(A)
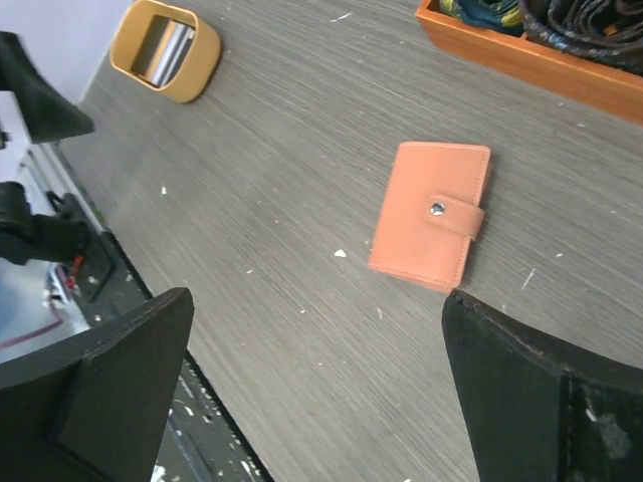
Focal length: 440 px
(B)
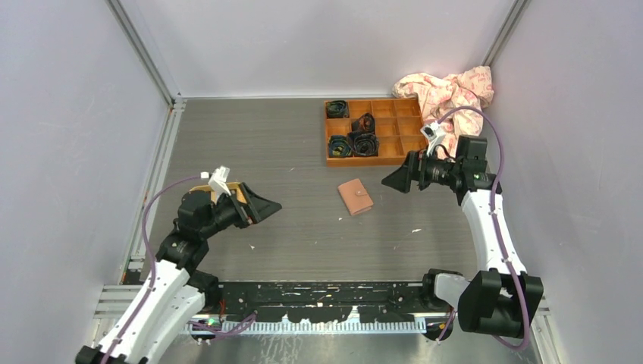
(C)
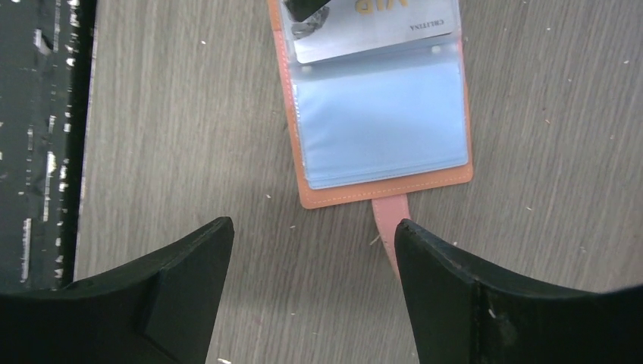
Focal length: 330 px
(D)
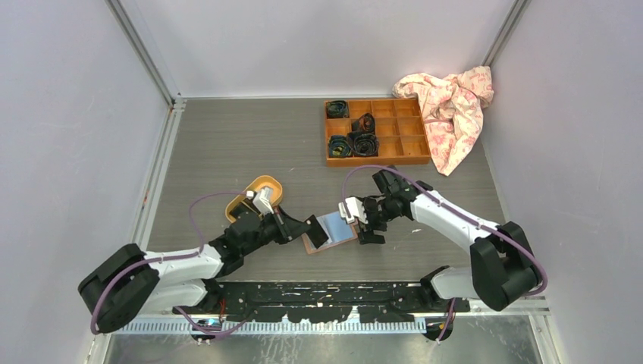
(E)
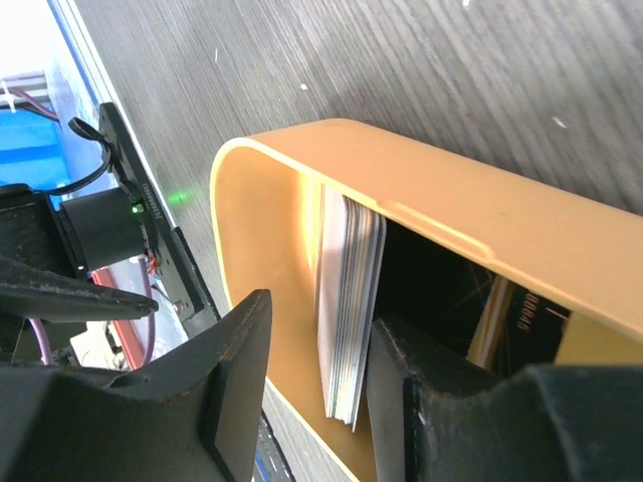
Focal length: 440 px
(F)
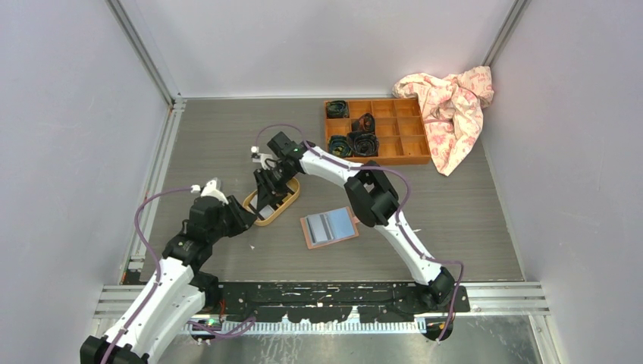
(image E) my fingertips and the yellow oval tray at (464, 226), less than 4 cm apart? no
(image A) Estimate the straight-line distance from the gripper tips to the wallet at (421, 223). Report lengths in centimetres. 19.5 cm
